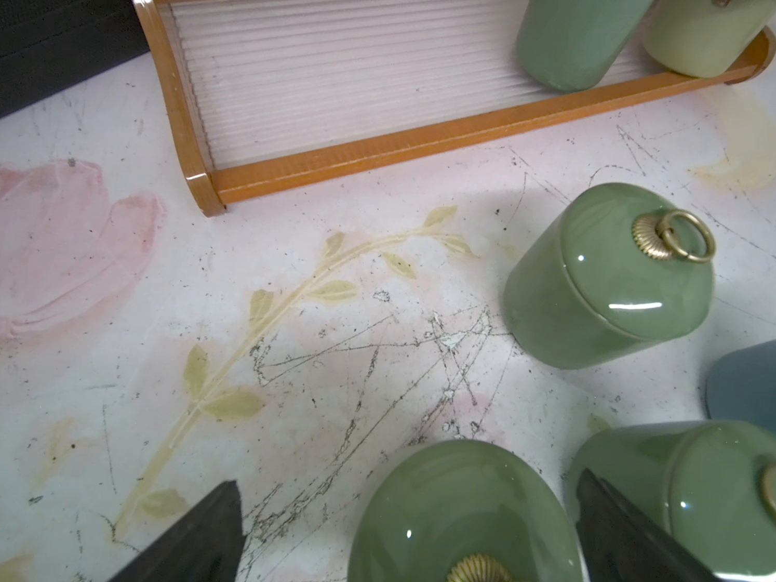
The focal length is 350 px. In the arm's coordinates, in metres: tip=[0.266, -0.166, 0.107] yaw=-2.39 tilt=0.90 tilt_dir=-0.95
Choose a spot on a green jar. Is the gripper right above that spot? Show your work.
Green jar: pixel (608, 291)
Spot straight below the gripper: (406, 496)
Error right in the picture ≈ 0.086 m
Error up in the picture ≈ 0.072 m
Picture right, in the arm's axes = (cos(yaw), sin(yaw)) = (cos(-2.39), sin(-2.39)) = (-0.731, -0.683)
Picture up, in the arm's axes = (-sin(yaw), cos(yaw)) = (0.683, -0.731)
Move = error right * picture right + error up * picture up = 0.086 * (-0.731, -0.683) + 0.072 * (0.683, -0.731) = (-0.014, -0.111) m
Target = tip + move = (0.266, -0.166) + (-0.014, -0.111) = (0.252, -0.277) m
Length of the move = sqrt((-0.014)^2 + (-0.111)^2) = 0.112 m
Lined up (within 0.02 m)? 0.112 >= 0.02, so no
